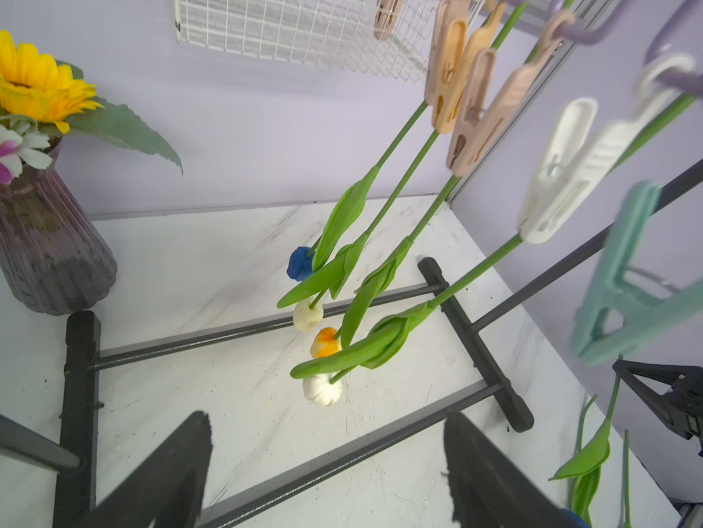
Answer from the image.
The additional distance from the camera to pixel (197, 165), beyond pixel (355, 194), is 19.4 cm.
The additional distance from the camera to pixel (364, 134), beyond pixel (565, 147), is 43.7 cm.
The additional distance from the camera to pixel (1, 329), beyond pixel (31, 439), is 12.6 cm.
